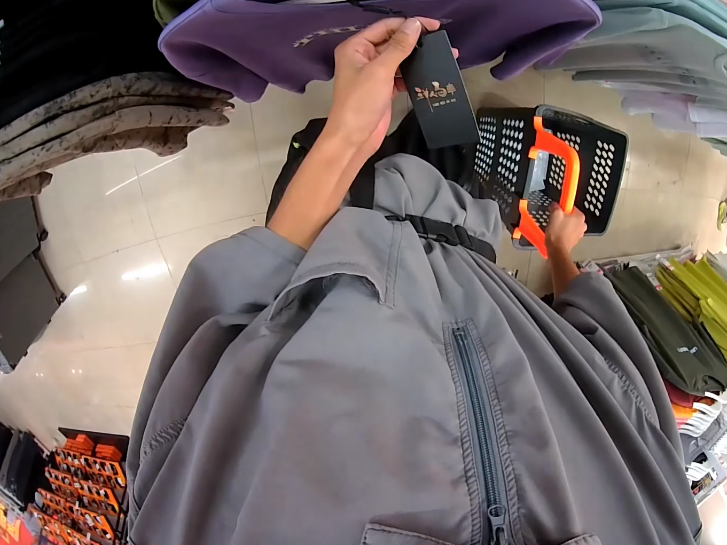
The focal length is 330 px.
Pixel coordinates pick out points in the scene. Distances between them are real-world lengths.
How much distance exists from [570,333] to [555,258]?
0.24 meters

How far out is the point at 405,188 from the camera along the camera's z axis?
32.3 cm

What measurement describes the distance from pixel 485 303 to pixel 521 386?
0.255ft

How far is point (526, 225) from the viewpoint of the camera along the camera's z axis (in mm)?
715

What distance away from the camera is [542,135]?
60.3cm

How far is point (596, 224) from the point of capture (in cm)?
95.7

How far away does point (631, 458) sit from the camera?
5.92 inches

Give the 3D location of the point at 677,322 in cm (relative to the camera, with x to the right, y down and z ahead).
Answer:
(122.0, 16.9, 83.7)

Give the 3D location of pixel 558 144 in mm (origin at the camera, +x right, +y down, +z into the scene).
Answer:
(368, -260, 524)

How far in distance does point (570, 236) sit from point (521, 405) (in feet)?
1.50

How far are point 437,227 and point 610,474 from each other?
277mm

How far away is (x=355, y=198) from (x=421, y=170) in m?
0.08

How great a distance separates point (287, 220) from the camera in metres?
0.28

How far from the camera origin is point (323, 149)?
245mm

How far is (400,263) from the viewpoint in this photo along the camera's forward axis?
10.13 inches

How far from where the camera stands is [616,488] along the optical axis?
12.9 cm

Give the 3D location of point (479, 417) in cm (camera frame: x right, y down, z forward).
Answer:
(6.8, 8.6, 17.4)
